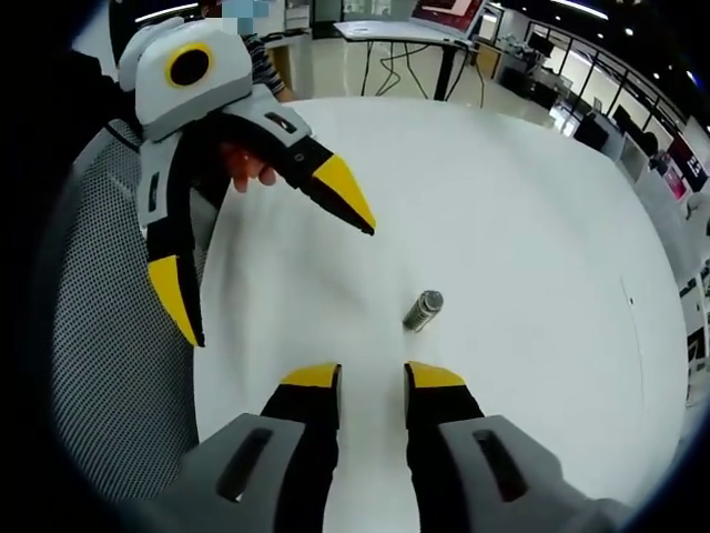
How far into the scene is the spring at (423,311), counting from the camera in cm? Reply in plain English. -> Close to 14.2 centimeters.
i need the depth for the spot at (525,321)
Use cm. Reply in plain English. -> The camera is 18.4 centimeters from the spot at (525,321).
Kindly provide the distance between the spring at (423,311) and the spot at (443,282). Use cm. Reply in plain English. -> That's roughly 7.0 centimeters.
As seen in the photo, which lies farther from the camera: the spot at (417,130) or the spot at (230,234)? Reply in plain English. -> The more distant is the spot at (417,130).
The spot at (330,176) from the spot at (517,120), distance in cm? Reply in plain English. -> Roughly 60.0 centimeters in a straight line.
need distance the spot at (525,321) to the spot at (417,130)
Use cm. Reply in plain English. -> Looks like 31.6 centimeters.
